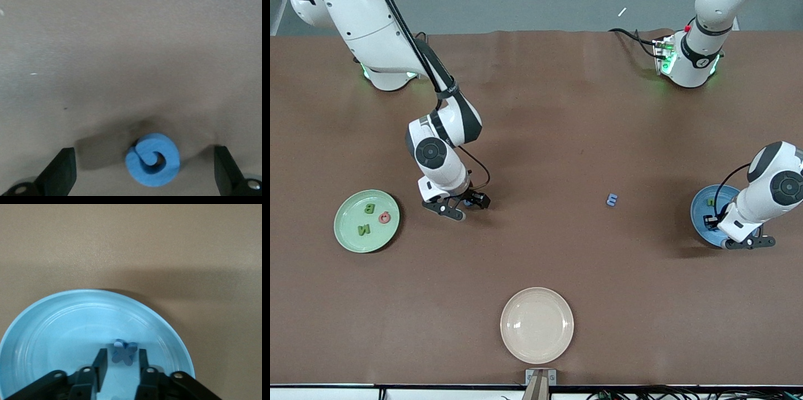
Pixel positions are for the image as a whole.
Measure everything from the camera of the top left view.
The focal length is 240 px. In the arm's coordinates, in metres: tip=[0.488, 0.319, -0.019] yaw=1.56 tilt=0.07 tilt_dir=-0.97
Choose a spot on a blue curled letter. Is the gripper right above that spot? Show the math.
Blue curled letter: pixel (152, 159)
Where the gripper would land: (144, 151)
Offset right in the picture ≈ 0.007 m
Offset up in the picture ≈ 0.005 m (measured in the arm's xy plane; from this camera angle, the point appears below the landing spot)
Picture right, in the arm's axes = (cos(yaw), sin(yaw)) = (cos(1.56), sin(1.56)) = (0.011, 1.000)
Picture up, in the arm's axes = (-sin(yaw), cos(yaw)) = (-1.000, 0.011)
Move = offset right * picture right + offset up * picture up = 0.007 * (0.011, 1.000) + 0.005 * (-1.000, 0.011) = (-0.005, 0.007) m
Target = tip + move = (0.488, 0.319) + (-0.005, 0.007) = (0.483, 0.326) m
Length of the move = sqrt((-0.005)^2 + 0.007^2) = 0.009 m
Lined up (within 0.02 m)? 0.009 < 0.02, so yes
